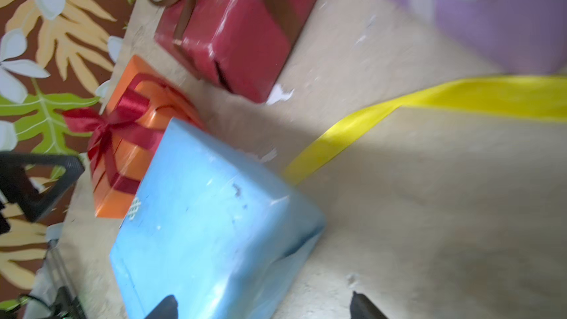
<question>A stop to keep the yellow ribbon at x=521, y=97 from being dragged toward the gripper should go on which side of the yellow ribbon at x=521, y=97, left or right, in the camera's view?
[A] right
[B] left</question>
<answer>B</answer>
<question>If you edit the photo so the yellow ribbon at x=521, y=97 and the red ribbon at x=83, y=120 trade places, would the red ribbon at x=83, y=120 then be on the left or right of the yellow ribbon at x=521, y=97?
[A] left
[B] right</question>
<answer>B</answer>
